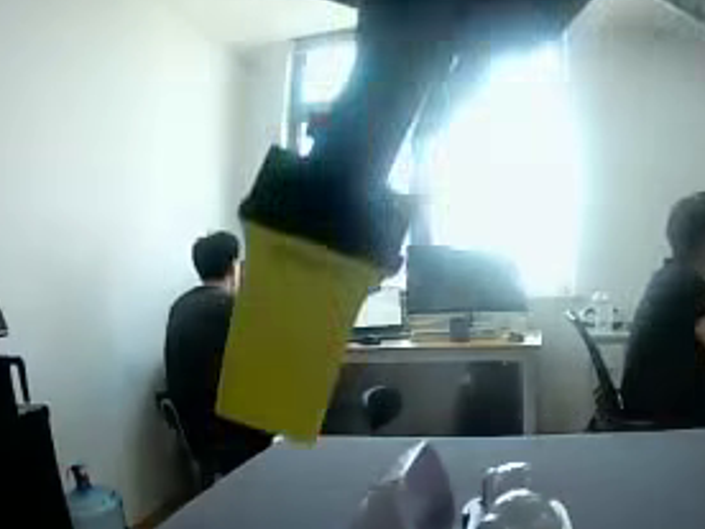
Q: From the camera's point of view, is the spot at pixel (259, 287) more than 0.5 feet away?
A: no
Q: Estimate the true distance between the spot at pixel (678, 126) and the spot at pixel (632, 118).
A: 0.9 feet
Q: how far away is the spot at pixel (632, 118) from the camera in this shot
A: 8.4 feet
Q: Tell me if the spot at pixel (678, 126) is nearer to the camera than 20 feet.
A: yes
